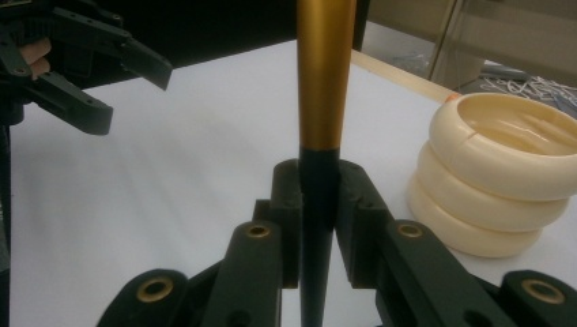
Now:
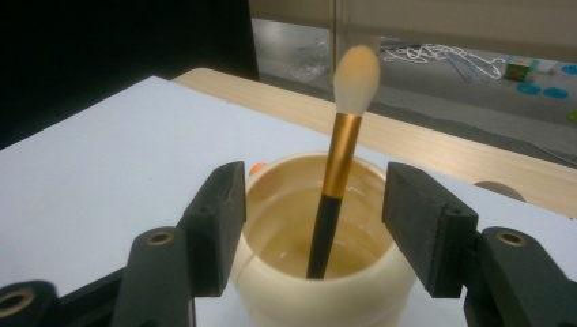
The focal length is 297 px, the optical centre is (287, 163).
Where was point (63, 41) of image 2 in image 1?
[216, 1]
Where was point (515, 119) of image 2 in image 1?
out of view
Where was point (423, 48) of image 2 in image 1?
[528, 84]
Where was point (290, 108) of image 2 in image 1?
[420, 90]
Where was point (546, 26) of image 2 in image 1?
out of view
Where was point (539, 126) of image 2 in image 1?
out of view
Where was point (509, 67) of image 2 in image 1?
out of view
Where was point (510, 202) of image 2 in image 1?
out of view
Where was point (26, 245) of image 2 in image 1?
[222, 130]
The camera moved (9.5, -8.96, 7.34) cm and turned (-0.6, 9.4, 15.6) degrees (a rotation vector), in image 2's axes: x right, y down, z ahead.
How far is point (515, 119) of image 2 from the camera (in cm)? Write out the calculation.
Same point in image 1: out of view, so can't triangulate
Estimated depth: about 139.2 cm
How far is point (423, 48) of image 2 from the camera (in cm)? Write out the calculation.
Same point in image 1: (528, 84)
Lens distortion: small
With the camera's turn undone = (528, 84) rotated by (0.6, -9.4, -15.6) degrees = (431, 39)
Shift in y = 39 - 48 = -9 px, too small to triangulate
Estimated depth: about 199.2 cm
